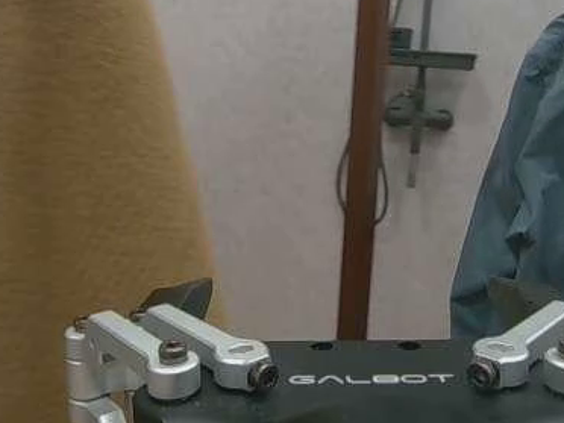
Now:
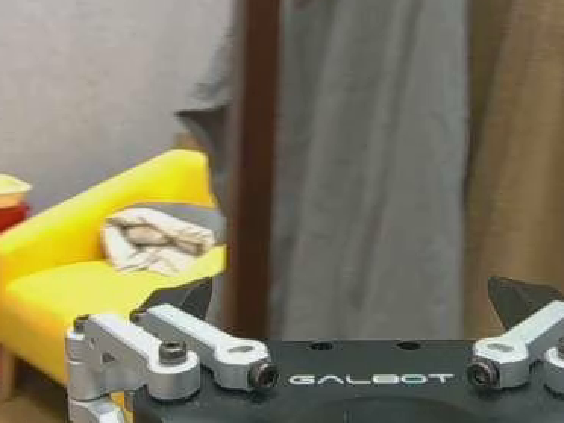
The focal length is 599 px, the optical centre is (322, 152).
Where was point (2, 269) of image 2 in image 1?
out of view
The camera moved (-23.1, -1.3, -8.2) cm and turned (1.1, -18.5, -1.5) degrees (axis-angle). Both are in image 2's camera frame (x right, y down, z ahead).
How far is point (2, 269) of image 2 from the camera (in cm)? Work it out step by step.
In image 1: out of view, so can't triangulate
Depth by eye ≈ 156.3 cm
